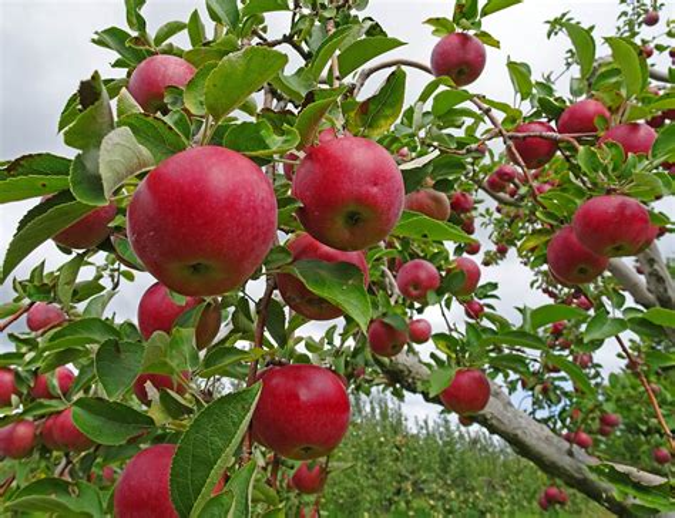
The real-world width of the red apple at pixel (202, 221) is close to 3.2 in.
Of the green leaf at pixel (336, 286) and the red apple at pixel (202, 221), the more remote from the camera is the green leaf.
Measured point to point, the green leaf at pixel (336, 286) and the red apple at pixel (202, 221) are 4.3 in apart.
